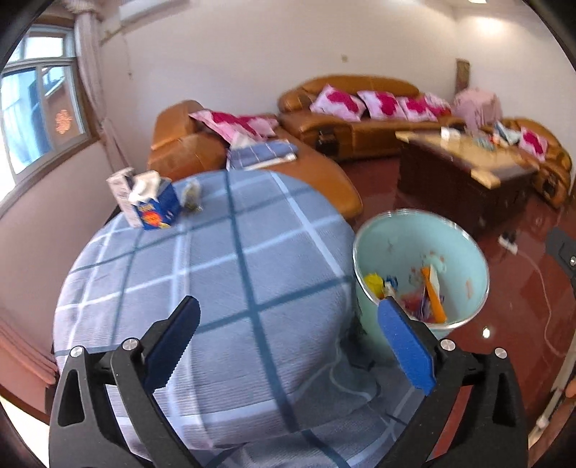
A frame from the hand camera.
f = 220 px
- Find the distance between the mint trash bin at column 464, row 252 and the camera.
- approx. 11.2 in
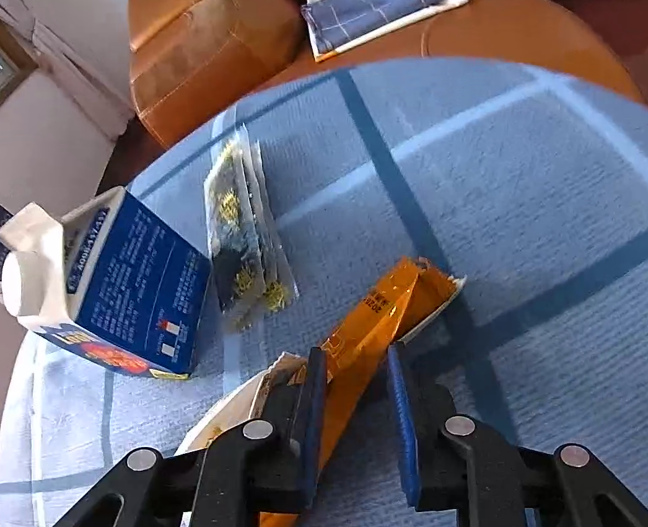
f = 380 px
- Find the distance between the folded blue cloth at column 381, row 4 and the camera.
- approx. 28.3 in
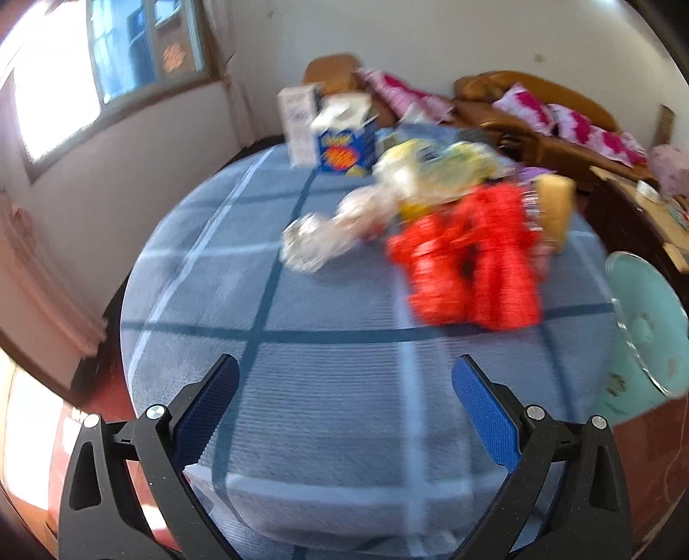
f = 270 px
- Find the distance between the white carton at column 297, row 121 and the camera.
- approx. 13.1 in
